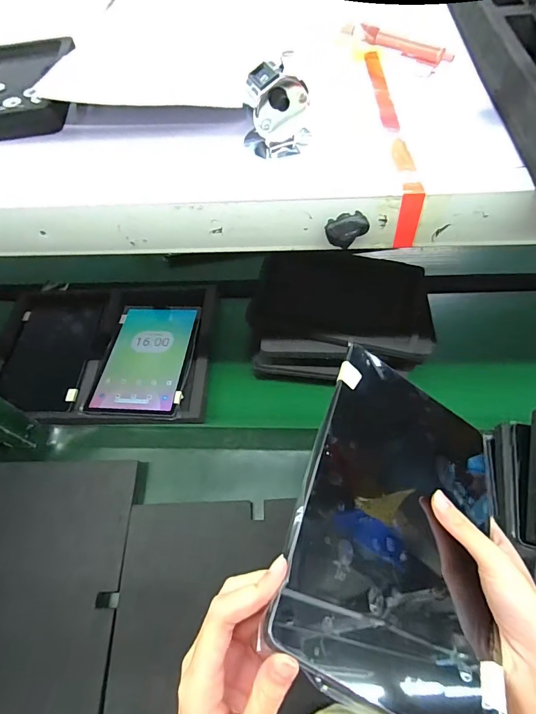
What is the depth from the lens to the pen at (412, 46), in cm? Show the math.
Edges: (362, 34), (451, 62)
Real size across the line of sight: about 8.5 cm
Apparent size = sqrt((451 - 362)^2 + (62 - 34)^2) = 93 px
Focal length: about 380 px
Distance from the camera = focal length * real size / apparent size = 380 * 8.5 / 93 = 34.7 cm
